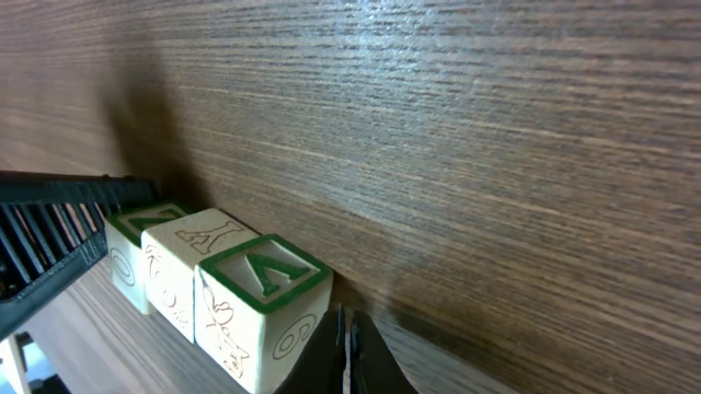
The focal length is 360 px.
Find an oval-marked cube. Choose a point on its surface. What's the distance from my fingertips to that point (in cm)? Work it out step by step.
Where the fingertips would meet: at (346, 326), depth ≈ 9.5 cm
Oval-marked cube: at (261, 282), depth ≈ 9.9 cm
Ahead = object depth - fingertip depth = 9.9 - 9.5 = 0.4 cm
Right of the fingertips ≈ -2.4 cm
Down from the fingertips ≈ -1.1 cm
Total distance = sqrt(ahead^2 + right^2 + down^2) = sqrt(0.4^2 + (-2.4)^2 + (-1.1)^2) = 2.7 cm
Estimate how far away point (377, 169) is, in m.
0.09
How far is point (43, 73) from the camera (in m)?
0.22
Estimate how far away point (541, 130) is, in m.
0.07
